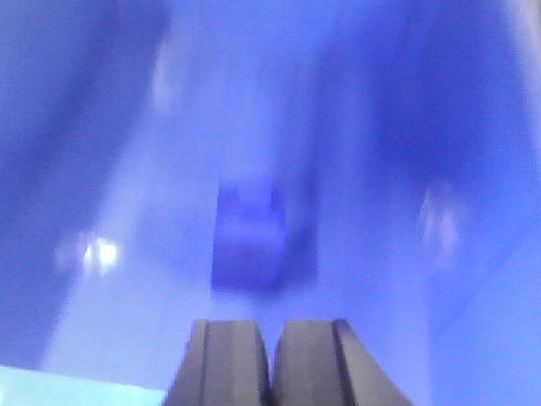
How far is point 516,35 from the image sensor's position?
1.237ft

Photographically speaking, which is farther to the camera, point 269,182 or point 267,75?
point 267,75

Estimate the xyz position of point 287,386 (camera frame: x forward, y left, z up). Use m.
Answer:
(0.092, -0.003, -0.028)

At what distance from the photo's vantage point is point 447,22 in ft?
1.70

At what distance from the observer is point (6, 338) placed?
1.210 ft

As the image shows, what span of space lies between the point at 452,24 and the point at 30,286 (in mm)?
393

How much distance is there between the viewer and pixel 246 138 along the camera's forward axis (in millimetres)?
522

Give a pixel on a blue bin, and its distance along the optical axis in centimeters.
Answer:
(510, 341), 30.6 centimeters

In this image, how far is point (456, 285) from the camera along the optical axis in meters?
0.39

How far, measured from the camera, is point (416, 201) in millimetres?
492

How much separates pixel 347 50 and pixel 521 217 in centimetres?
32.1

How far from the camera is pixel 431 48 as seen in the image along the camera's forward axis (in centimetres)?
55.4

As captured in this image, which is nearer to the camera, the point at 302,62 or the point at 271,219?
the point at 271,219

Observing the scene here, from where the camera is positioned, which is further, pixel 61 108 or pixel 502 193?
pixel 61 108

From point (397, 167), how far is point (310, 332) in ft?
1.41

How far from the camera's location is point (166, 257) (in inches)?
16.79

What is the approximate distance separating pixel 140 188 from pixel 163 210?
0.03 m

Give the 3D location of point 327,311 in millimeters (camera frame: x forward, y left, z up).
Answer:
(412, -39, -76)
